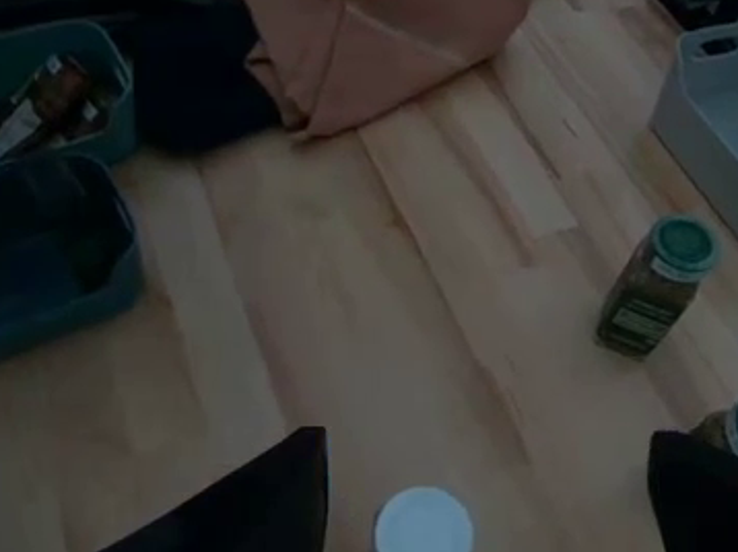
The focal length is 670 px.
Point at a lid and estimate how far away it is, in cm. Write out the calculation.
Location: (423, 522)
Endpoints: (376, 538), (473, 538)
Size in pixels = 473 - 376 = 97 px
True size ≈ 4.4 cm
Depth = focal length · true size / size in pixels = 670 · 4.4 / 97 = 30.4 cm
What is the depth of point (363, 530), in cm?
40.7
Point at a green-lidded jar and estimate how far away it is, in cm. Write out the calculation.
Location: (675, 256)
Endpoints: (624, 266), (687, 306)
Size in pixels = √((687 - 624)² + (306 - 266)²) = 75 px
True size ≈ 4.7 cm
Depth = focal length · true size / size in pixels = 670 · 4.7 / 75 = 42.0 cm
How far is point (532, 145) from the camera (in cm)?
59.3
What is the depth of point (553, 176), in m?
0.58
